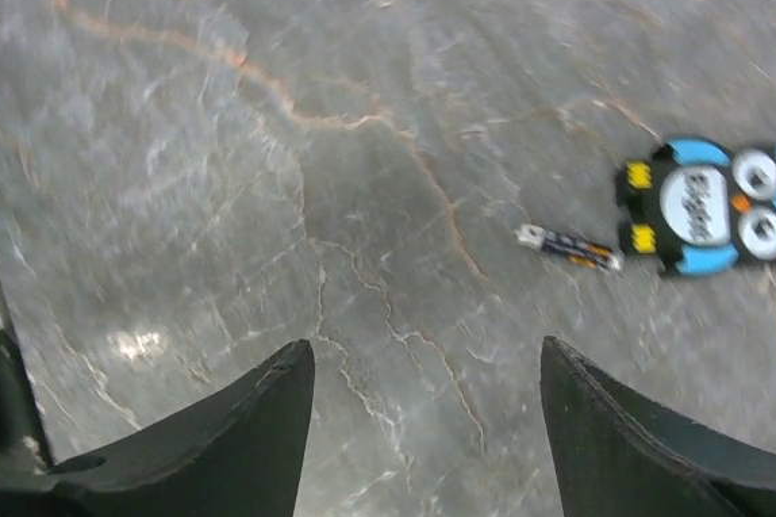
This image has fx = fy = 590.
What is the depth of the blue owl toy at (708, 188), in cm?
23.1
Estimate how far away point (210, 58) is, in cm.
24.5
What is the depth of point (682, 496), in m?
0.066
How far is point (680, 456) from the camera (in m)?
0.075
